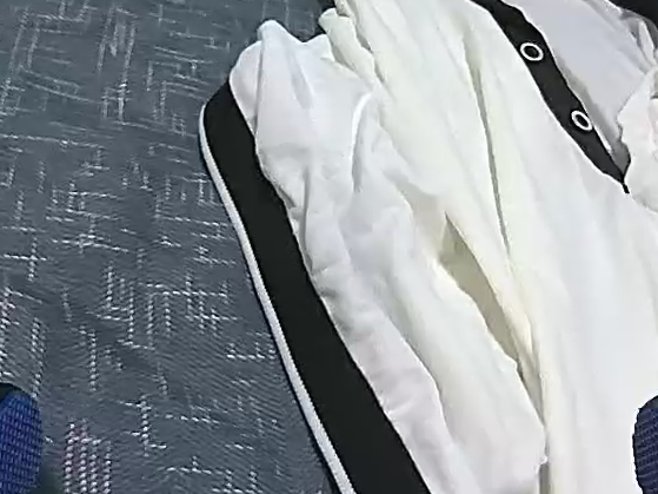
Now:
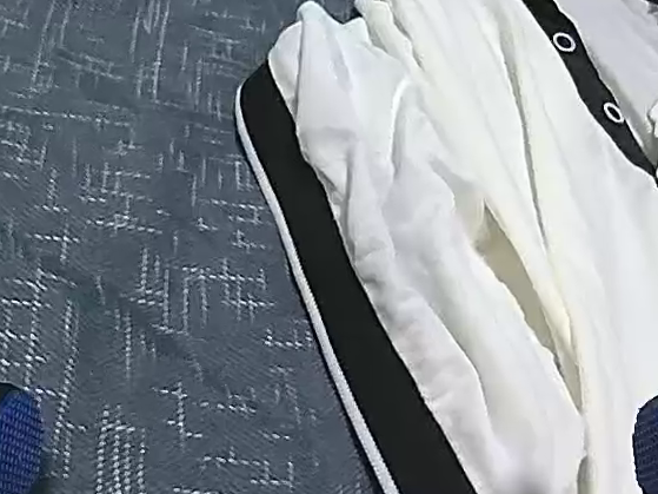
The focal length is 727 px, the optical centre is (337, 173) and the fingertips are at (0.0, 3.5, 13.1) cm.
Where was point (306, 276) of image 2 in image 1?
[268, 290]
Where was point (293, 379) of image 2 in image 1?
[255, 390]
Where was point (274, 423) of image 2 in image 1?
[237, 434]
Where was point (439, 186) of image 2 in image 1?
[397, 199]
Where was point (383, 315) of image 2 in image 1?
[341, 327]
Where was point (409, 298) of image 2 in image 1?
[366, 310]
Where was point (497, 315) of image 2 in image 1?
[456, 325]
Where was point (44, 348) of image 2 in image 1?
[12, 364]
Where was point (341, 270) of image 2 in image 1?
[300, 284]
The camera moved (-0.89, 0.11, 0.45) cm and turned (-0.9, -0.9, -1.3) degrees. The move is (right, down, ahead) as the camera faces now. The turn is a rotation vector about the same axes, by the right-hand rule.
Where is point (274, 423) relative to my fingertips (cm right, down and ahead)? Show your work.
In image 1: (237, 434)
Lens distortion: too large to triangulate
Depth ~ 17.7 cm
Right of the camera ~ -1.6 cm
Down from the camera ~ 6.4 cm
From the fingertips = (right, down, depth) - fingertips = (-1.6, 6.4, 17.7) - (0.0, 3.5, 13.1) = (-1.6, 2.9, 4.6) cm
If I closed now, would that point be between the fingertips? no
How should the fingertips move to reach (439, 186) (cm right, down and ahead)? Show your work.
In image 1: (397, 199)
Lens distortion: small
Corrected for the turn = (397, 199) rotated by (0.9, 0.9, 1.3) degrees = (408, 189)
Parallax in x = 408 - 439 = -31 px
Pixels from centre = 408 - 337 = 71 px
Depth = (focal length * move right - pixels from centre * move ahead) / parallax = (727 * (-0.89) - 71 * 0.45) / (-31) = (-647.03 - 31.95) / (-31) = -678.98 / (-31) = 21.9 cm
Right of the camera = (x - centre x) * depth / focal length = (439 - 337) * 21.9 / 727 = 3.1 cm
Down from the camera = (y - centre y) * depth / focal length = (186 - 173) * 21.9 / 727 = 0.4 cm
From the fingertips = (right, down, depth) - fingertips = (3.1, 0.4, 21.9) - (0.0, 3.5, 13.1) = (3.1, -3.1, 8.8) cm
If I closed now, would that point be between the fingertips? no
